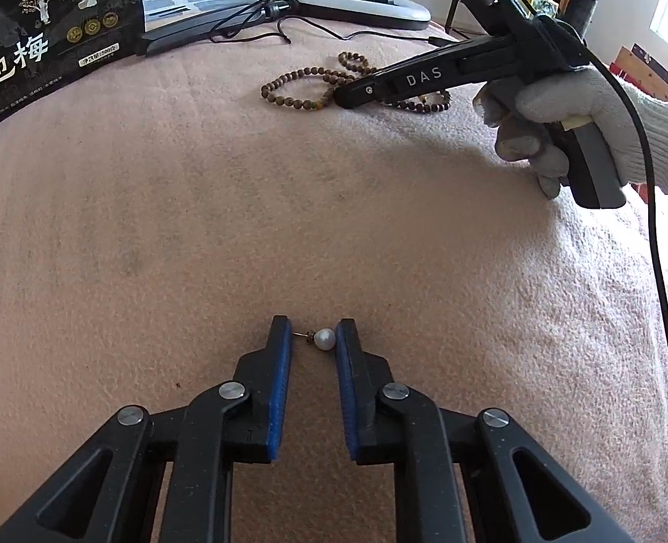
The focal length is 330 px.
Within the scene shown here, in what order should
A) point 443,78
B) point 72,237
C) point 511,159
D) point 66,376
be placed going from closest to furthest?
point 66,376
point 72,237
point 443,78
point 511,159

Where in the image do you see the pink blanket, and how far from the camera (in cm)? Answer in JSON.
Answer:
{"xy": [203, 206], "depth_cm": 14.7}

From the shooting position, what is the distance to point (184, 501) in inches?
1.78

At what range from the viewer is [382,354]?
0.405 feet

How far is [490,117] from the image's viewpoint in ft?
0.590

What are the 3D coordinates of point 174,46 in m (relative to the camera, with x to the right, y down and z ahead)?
(-0.157, -0.224, 0.245)

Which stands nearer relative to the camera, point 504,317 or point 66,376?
point 66,376

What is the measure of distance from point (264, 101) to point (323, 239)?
0.126 metres

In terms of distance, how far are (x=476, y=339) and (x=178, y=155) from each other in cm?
18.1

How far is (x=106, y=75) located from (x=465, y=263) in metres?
0.335

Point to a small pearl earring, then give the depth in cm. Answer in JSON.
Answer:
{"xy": [323, 338], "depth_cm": 11.9}

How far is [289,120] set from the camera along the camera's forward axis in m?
0.194

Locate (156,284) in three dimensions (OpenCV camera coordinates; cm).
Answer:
(-7.3, 0.6, 12.3)

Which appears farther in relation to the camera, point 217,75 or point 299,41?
point 299,41

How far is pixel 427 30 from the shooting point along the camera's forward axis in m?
0.389

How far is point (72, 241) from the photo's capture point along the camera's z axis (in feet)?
0.406

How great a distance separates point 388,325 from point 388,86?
0.453 ft

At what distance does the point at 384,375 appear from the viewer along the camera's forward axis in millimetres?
88

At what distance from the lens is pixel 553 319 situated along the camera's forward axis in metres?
0.146
